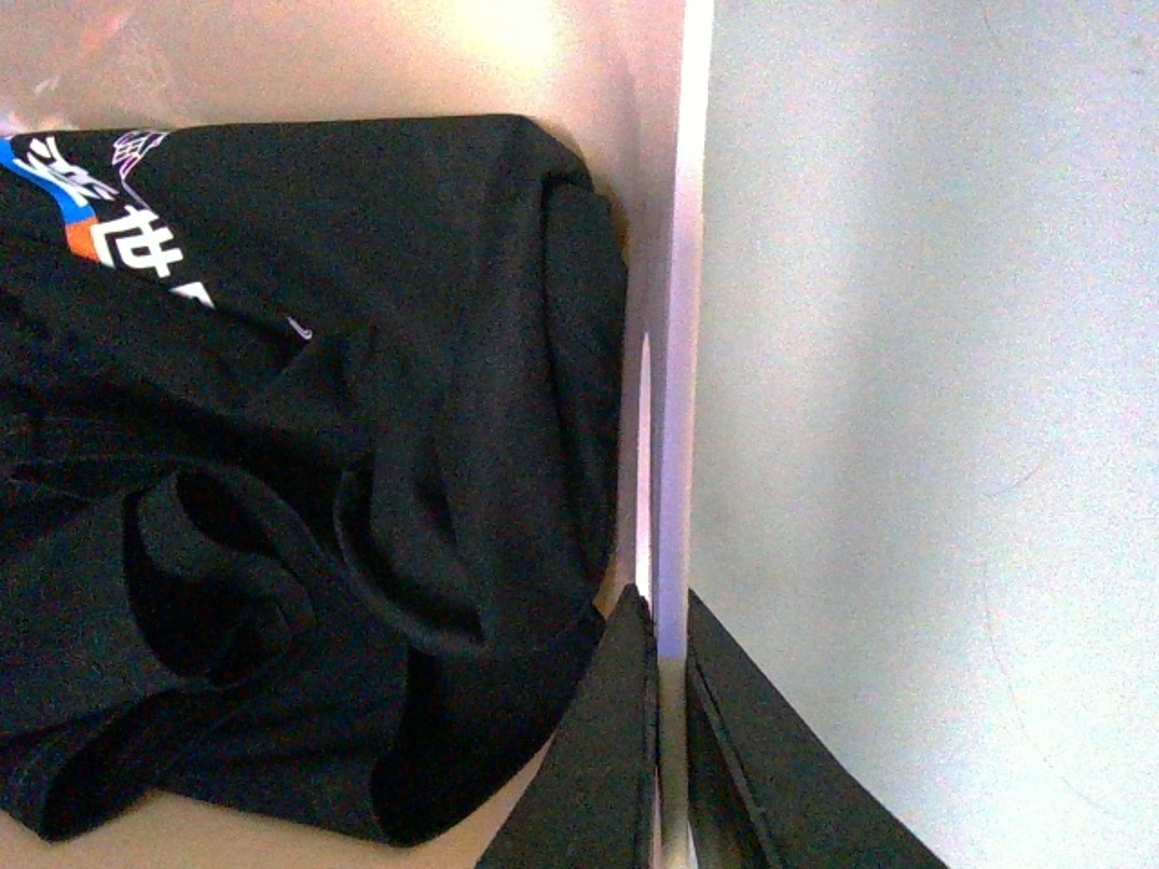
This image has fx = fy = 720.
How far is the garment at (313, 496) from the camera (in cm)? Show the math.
Actual size ≈ 23.6 cm
Edge pixels: (313, 124), (313, 822)
Size in pixels = 822 − 124 = 698 px
Depth = focal length × actual size ÷ size in pixels = 720 × 23.6 ÷ 698 = 24.3 cm
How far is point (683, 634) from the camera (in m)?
0.09
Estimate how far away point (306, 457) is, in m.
0.27
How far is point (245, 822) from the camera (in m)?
0.25
